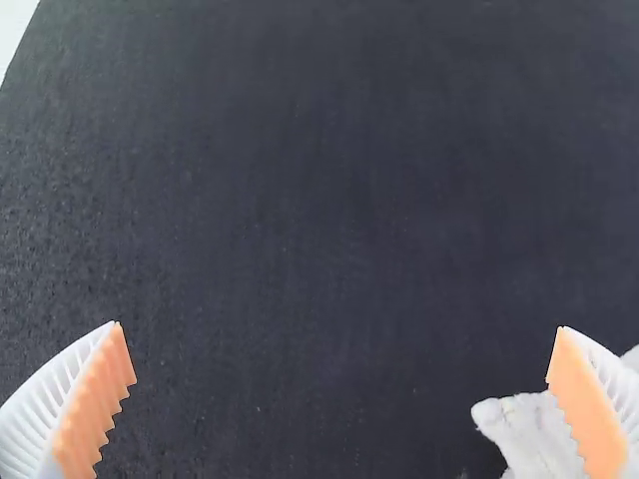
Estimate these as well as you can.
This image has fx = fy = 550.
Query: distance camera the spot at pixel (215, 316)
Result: Roughly 265 mm from the viewpoint.
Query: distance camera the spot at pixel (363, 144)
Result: Roughly 332 mm from the viewpoint.
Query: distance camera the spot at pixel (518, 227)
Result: Roughly 304 mm from the viewpoint.
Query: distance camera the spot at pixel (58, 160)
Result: Roughly 318 mm from the viewpoint.
